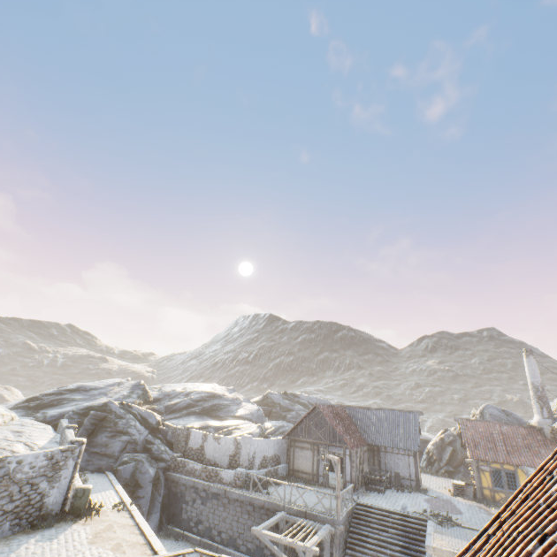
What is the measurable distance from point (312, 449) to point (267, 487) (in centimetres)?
497

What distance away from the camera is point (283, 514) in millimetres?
16718

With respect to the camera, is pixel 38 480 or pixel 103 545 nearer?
pixel 103 545

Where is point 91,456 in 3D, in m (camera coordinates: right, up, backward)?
(-14.29, -13.79, -21.51)

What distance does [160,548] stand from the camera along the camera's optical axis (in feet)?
37.0

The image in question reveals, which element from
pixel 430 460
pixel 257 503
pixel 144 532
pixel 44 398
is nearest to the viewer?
pixel 144 532

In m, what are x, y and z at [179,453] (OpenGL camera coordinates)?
(-8.16, -14.70, -23.29)

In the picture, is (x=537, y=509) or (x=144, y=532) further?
(x=144, y=532)

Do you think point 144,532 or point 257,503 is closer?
point 144,532

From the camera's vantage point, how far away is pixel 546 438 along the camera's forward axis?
22.7 m

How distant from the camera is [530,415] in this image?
67728 mm

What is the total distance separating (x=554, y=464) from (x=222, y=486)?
20.3 meters

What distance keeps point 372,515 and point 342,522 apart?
3210mm

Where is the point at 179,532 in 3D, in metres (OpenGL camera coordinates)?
(-6.89, -17.75, -19.46)

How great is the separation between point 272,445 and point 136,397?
53.4ft

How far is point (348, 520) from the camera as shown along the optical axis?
17.7m

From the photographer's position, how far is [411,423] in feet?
86.2

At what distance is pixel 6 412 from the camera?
2275 cm

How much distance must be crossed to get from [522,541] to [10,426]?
2868cm

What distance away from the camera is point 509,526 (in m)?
5.36

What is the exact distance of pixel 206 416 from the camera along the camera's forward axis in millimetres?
33152

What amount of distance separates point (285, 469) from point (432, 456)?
19.7m

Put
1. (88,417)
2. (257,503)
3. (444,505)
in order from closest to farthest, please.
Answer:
(257,503)
(444,505)
(88,417)
